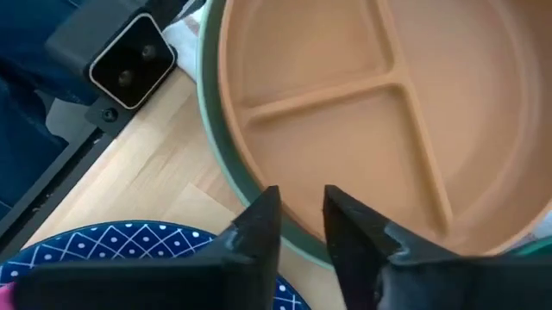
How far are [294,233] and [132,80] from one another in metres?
0.115

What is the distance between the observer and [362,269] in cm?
7.0

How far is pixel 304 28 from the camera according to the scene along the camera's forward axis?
0.148m

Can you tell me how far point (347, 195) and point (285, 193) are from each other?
4.0 centimetres

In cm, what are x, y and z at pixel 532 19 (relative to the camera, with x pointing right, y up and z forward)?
(14.5, 7.5, 15.7)

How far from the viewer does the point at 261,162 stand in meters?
0.131

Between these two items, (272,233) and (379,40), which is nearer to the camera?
(272,233)

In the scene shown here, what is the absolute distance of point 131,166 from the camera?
166 millimetres

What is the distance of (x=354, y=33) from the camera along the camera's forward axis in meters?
0.155

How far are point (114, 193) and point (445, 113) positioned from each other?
196mm

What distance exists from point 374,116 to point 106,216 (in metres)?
0.160

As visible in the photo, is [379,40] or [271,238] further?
[379,40]

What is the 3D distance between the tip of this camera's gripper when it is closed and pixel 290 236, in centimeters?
2.1

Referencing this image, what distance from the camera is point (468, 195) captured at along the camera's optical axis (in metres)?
0.150

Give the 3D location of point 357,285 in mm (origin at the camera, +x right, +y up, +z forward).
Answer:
(22, -35, 74)

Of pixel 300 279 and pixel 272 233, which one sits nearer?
pixel 272 233

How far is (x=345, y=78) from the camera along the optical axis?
14.9 cm

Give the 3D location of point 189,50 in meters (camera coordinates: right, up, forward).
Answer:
(-0.054, 0.065, 0.176)

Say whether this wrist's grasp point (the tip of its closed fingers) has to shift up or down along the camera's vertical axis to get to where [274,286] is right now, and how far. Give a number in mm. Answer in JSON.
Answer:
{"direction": "down", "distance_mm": 24}

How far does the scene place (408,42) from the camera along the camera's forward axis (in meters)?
0.162

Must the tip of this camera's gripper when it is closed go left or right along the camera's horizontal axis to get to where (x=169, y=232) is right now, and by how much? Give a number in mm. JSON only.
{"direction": "left", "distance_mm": 63}

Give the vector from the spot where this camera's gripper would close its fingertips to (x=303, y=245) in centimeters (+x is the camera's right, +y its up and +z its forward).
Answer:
(0.1, -2.1, 1.1)

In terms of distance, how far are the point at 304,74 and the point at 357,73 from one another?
1.16 inches

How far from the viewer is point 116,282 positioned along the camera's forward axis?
34 millimetres

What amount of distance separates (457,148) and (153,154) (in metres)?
0.175
